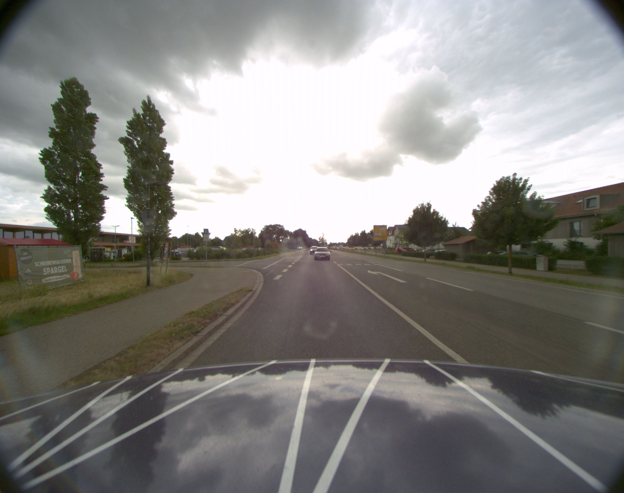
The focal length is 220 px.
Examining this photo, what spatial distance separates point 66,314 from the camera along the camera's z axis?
5.57 metres

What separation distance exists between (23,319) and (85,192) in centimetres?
2211

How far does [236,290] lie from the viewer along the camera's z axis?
28.5 ft

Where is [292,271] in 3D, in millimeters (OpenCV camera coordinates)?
(-1261, 1669, 14221)

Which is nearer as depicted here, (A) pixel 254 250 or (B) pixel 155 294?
(B) pixel 155 294

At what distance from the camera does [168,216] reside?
20.6 metres

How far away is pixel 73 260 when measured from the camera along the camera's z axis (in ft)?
35.0

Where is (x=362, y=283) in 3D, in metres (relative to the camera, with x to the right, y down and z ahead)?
(2.12, 1.56, 9.14)

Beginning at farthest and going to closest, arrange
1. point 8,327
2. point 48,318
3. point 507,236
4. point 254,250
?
point 254,250
point 507,236
point 48,318
point 8,327

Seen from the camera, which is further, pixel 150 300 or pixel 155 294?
pixel 155 294

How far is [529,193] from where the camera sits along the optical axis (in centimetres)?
1443

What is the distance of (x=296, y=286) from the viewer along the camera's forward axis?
9280 millimetres

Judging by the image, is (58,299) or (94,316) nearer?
(94,316)

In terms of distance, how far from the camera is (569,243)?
27955mm

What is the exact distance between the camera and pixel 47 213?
1948 cm

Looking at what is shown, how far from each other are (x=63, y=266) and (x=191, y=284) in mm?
5658

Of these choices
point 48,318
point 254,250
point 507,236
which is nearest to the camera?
point 48,318

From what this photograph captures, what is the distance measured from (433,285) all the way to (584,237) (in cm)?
3676

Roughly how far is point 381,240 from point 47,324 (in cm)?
4953

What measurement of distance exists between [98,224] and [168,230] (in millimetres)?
8294

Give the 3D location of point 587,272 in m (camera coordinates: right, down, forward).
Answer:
(19.74, 1.87, 15.56)

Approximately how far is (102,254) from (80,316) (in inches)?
1296

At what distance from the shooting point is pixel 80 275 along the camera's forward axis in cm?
1103
